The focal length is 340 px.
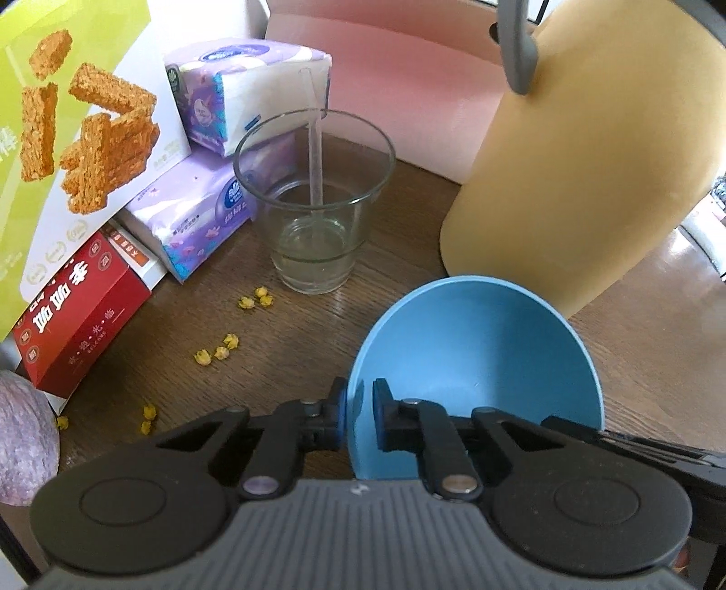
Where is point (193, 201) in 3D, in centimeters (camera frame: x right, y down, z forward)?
(-11.1, -6.7, 19.7)

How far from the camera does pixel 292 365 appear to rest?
0.222 meters

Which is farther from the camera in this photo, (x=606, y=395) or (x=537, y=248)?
(x=606, y=395)

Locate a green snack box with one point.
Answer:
(68, 136)

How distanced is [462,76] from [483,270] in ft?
0.609

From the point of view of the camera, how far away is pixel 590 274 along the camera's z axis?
0.179 meters

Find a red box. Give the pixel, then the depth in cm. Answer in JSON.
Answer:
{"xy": [77, 318], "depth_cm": 15.6}

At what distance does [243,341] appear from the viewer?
8.86 inches

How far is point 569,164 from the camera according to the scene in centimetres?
13.3

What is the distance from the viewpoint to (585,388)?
0.526 ft

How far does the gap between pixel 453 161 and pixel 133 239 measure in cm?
29.7

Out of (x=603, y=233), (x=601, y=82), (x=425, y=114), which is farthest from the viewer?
(x=425, y=114)

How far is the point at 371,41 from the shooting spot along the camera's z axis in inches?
10.05

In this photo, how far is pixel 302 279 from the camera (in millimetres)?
224

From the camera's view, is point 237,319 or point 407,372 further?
point 237,319

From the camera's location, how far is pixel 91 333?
165mm

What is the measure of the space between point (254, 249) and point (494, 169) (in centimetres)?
18.4

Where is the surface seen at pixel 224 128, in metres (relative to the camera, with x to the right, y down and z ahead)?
(-0.085, -0.108, 0.177)

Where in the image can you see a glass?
[313,204]

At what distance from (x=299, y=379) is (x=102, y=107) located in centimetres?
21.3

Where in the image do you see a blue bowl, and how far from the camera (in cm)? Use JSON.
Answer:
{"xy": [477, 363], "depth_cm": 20.7}
